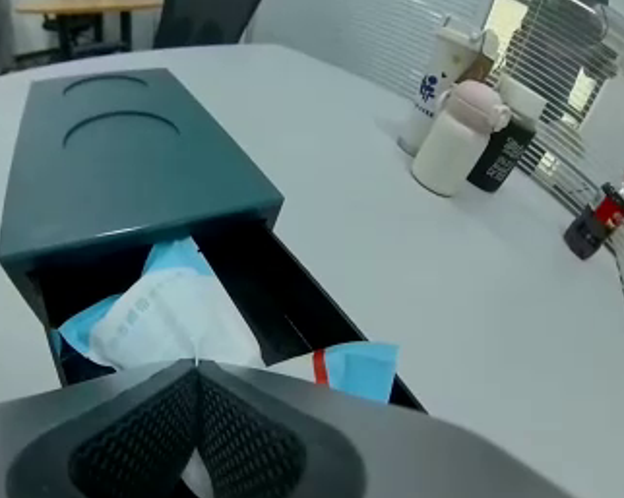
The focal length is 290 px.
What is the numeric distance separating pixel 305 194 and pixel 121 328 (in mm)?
219

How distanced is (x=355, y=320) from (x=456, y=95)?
0.927ft

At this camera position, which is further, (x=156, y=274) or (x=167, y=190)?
(x=167, y=190)

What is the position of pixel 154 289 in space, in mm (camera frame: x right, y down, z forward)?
(-65, 19, 110)

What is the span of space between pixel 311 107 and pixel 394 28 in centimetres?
88.6

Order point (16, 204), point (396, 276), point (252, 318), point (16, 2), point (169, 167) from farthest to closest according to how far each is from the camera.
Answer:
point (16, 2) > point (396, 276) > point (252, 318) > point (169, 167) > point (16, 204)

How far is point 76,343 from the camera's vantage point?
0.098m

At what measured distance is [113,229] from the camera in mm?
108

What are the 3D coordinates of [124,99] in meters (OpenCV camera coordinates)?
(-0.144, -0.123, 0.183)

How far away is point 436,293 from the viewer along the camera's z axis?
26.5cm

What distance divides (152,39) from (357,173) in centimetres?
253.0

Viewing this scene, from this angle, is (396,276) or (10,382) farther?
(396,276)

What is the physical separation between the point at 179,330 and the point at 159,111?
17.0cm

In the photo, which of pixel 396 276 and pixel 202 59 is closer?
pixel 396 276

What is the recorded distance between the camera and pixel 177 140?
16.7cm

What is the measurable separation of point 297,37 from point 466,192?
123.8 cm

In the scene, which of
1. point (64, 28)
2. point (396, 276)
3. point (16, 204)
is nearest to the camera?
point (16, 204)

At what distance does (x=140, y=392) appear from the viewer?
72 mm

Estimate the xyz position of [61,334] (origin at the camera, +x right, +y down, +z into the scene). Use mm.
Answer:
(-106, 43, 95)

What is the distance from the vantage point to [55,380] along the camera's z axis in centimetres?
11.0

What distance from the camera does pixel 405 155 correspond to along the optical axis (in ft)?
1.427

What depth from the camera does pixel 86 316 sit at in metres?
0.103

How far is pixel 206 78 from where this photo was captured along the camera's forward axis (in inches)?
17.00
